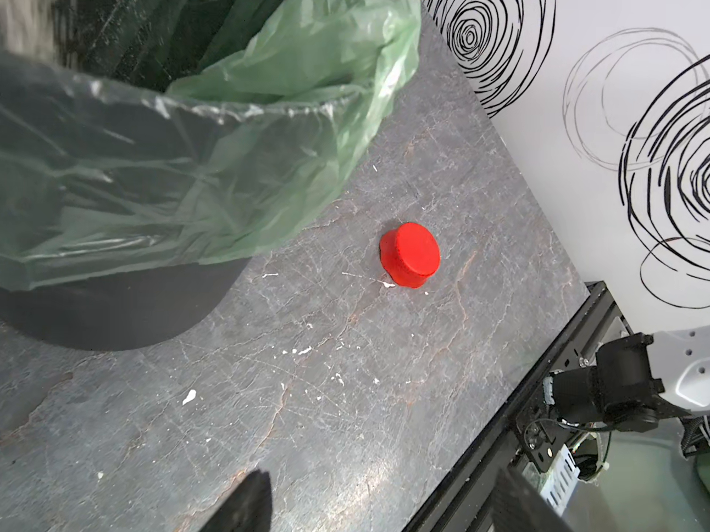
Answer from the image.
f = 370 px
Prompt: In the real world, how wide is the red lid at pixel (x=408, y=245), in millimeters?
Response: 70 mm.

